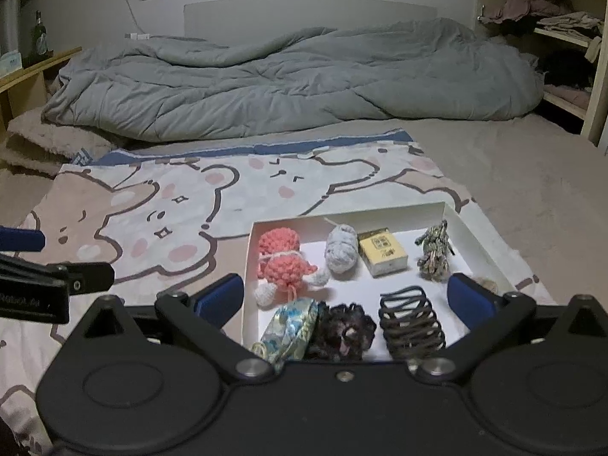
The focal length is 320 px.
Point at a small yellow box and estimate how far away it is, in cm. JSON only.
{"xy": [382, 252], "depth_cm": 44.0}
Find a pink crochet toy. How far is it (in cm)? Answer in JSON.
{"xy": [283, 266], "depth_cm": 38.5}
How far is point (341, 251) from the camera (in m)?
0.426
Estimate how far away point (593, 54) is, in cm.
76.6
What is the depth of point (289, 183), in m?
0.650
